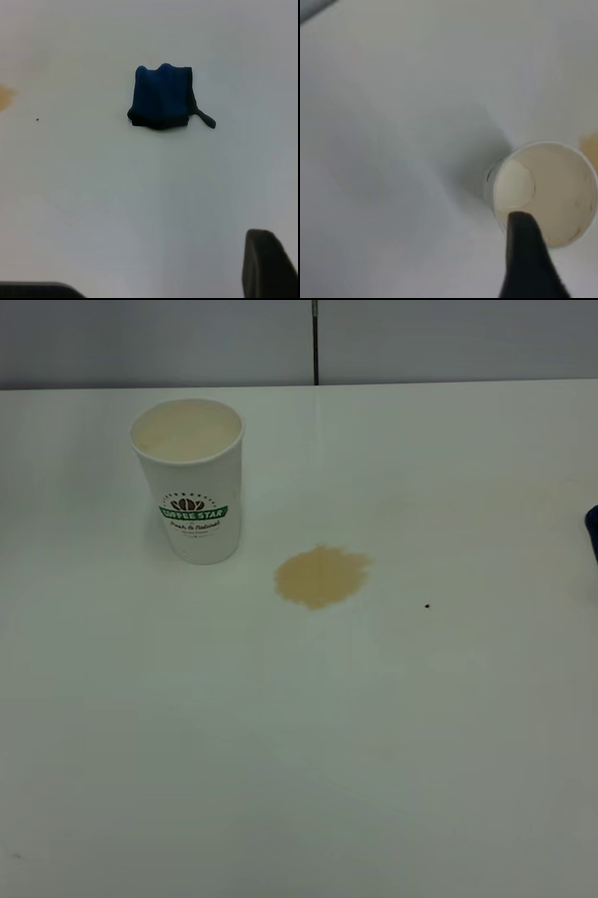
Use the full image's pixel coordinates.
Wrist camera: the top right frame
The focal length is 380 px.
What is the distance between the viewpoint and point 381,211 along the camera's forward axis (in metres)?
0.400

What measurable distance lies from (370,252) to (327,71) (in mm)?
192

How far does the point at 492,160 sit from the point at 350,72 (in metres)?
0.177

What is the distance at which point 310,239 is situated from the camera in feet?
1.277

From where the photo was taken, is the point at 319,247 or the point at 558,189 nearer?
the point at 558,189

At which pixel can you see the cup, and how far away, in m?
(546, 192), 0.375 m

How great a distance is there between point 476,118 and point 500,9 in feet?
0.405

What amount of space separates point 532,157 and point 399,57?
17.4 centimetres

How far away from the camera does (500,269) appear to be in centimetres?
41.7

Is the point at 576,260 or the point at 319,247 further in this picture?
the point at 576,260

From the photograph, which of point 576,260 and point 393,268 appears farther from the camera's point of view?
point 576,260

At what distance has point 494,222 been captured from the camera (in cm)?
41.7

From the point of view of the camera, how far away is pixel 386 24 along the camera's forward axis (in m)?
0.404

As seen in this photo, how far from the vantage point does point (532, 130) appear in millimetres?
425

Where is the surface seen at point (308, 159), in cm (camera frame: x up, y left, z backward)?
(-1.1, 14.3, -38.9)

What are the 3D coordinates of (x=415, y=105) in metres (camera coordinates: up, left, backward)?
(0.046, 0.035, -0.406)

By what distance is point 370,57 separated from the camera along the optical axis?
1.316 feet

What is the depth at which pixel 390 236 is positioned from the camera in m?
0.401
